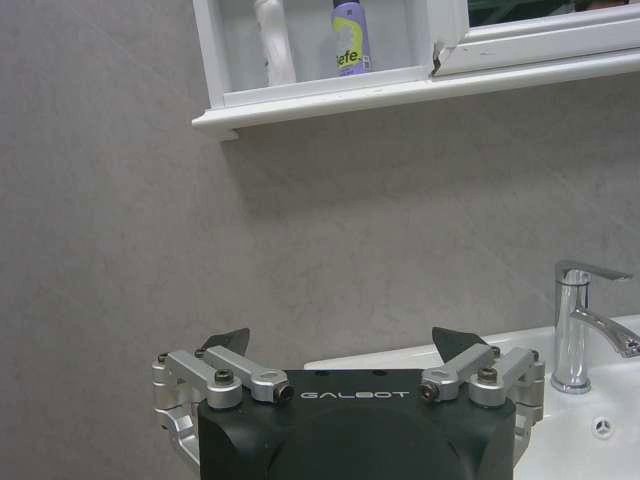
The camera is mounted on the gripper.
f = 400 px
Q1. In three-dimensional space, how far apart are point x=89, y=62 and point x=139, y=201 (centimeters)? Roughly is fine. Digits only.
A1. 21

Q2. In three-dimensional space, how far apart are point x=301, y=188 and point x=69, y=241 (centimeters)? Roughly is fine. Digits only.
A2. 37

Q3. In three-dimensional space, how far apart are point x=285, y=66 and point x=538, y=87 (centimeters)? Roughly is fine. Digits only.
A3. 38

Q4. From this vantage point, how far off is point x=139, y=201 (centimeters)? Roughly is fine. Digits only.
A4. 60

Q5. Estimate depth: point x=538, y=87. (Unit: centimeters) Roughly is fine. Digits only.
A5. 58

